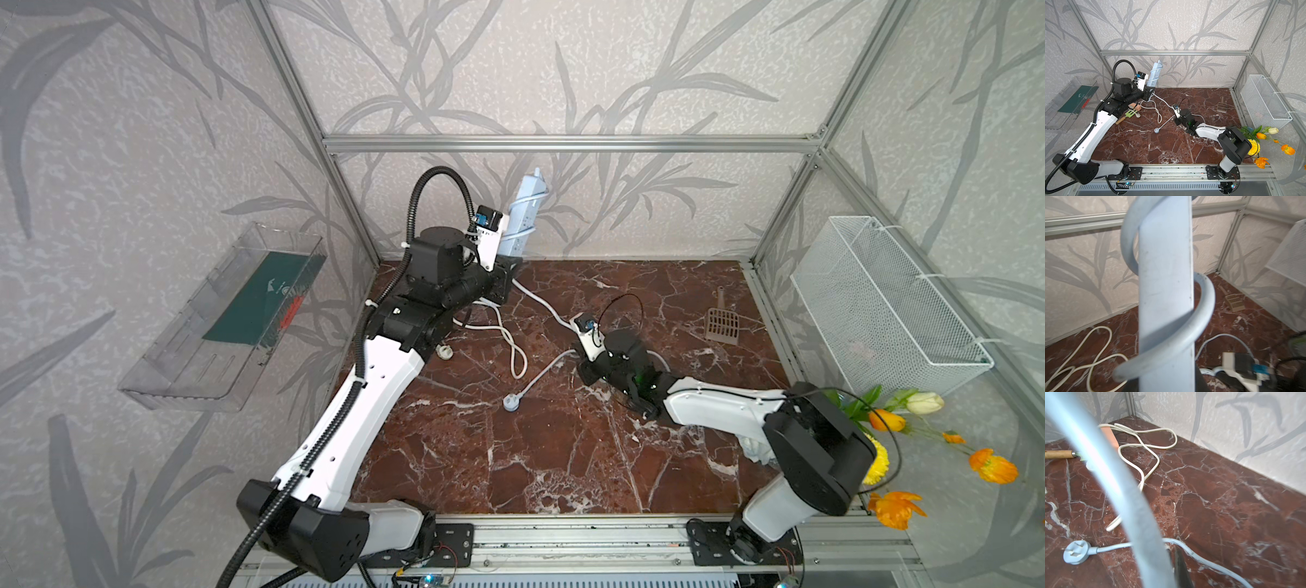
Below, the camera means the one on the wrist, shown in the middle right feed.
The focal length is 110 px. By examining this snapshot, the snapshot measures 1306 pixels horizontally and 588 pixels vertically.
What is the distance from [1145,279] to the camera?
2.37 inches

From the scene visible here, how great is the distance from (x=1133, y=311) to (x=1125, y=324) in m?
0.073

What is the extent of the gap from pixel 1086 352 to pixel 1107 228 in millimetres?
443

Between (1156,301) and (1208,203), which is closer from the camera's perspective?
(1156,301)

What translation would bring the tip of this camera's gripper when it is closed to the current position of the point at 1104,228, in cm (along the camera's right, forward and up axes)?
(-22.2, 24.0, 24.9)

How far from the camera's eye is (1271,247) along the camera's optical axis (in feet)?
2.022

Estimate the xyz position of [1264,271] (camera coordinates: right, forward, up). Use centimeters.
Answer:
(51.3, 68.0, 12.4)

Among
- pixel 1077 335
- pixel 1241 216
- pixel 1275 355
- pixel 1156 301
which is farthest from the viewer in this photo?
pixel 1241 216

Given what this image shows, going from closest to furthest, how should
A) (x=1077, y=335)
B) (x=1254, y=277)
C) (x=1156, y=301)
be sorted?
1. (x=1156, y=301)
2. (x=1077, y=335)
3. (x=1254, y=277)

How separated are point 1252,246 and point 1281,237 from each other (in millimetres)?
123

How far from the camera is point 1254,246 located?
0.676m

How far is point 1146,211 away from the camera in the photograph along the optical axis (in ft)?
0.193

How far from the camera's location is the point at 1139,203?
5.6cm

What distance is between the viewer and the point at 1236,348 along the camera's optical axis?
1.606 ft

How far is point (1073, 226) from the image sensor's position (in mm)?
265

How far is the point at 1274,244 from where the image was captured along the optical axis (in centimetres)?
60.5

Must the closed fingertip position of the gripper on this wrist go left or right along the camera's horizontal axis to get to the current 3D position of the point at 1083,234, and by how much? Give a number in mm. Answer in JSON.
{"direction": "left", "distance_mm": 274}

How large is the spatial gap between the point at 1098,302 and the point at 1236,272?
2.857 feet

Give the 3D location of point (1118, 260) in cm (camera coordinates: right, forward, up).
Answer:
(-23.0, 42.4, 12.5)

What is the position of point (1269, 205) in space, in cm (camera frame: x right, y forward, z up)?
(45.1, 57.0, 40.2)

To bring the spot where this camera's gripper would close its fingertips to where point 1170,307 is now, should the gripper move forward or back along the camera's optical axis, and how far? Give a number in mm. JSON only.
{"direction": "back", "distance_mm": 35}

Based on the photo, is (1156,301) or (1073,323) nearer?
(1156,301)

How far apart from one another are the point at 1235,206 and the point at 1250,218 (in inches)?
4.64

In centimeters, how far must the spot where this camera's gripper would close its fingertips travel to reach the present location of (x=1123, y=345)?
43.4

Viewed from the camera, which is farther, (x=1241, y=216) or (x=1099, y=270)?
(x=1241, y=216)

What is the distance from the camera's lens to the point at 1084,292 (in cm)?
40.9

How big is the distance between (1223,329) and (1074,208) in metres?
0.679
